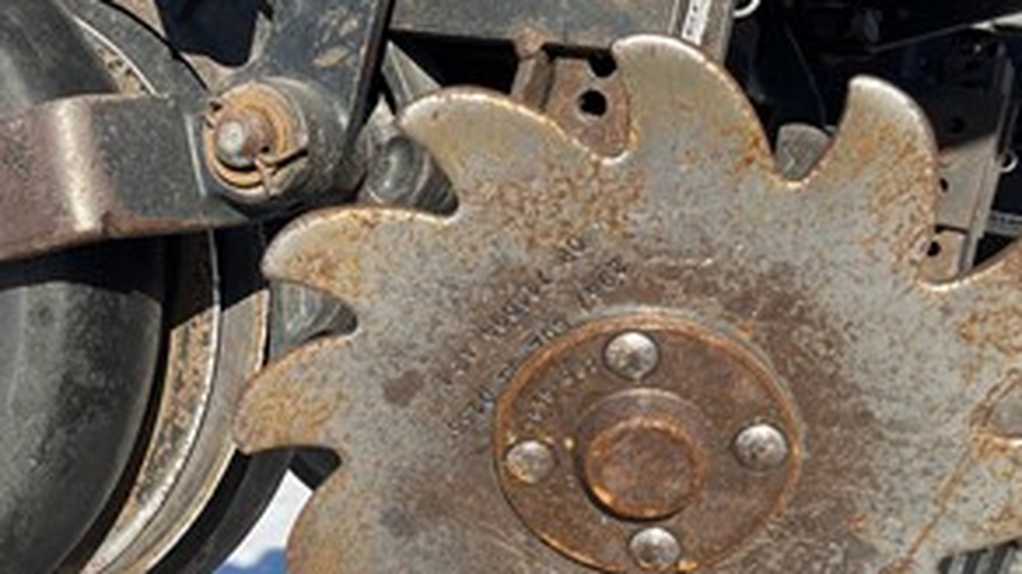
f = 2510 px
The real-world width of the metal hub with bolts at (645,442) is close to 11.4cm.
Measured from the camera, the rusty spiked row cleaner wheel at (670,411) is 93.8cm away.
